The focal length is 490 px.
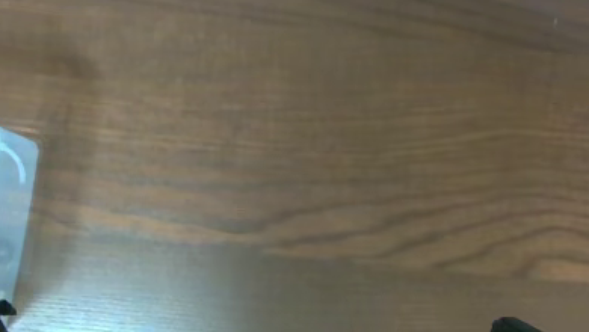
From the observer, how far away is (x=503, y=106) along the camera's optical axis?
0.428 metres

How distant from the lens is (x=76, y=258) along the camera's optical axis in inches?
15.12

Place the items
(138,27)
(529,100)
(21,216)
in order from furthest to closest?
1. (529,100)
2. (138,27)
3. (21,216)

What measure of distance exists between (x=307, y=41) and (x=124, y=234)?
0.220 meters

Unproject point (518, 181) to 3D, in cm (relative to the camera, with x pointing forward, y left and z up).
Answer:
(42.5, -18.5, -1.4)

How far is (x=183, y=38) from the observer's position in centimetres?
40.4

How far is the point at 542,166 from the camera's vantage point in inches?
16.87

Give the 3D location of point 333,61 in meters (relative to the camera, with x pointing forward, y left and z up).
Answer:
(0.416, -0.031, 0.087)

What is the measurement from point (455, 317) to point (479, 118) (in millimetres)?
166

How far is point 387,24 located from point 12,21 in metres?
0.314

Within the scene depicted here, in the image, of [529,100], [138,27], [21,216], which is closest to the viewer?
[21,216]

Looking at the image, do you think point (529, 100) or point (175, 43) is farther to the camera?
point (529, 100)

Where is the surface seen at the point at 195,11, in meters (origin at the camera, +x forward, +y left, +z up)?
(0.407, 0.084, 0.129)

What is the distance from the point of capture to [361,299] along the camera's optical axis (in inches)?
15.96

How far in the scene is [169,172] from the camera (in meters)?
0.396

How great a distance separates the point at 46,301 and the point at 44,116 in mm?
152

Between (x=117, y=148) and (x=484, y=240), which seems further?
(x=484, y=240)

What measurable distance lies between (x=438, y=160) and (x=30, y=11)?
0.363 meters

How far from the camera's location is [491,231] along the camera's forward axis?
0.420 metres

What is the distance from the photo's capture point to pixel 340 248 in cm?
40.7

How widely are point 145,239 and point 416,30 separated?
0.284m

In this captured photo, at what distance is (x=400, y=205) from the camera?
0.414m

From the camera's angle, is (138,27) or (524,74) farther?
(524,74)
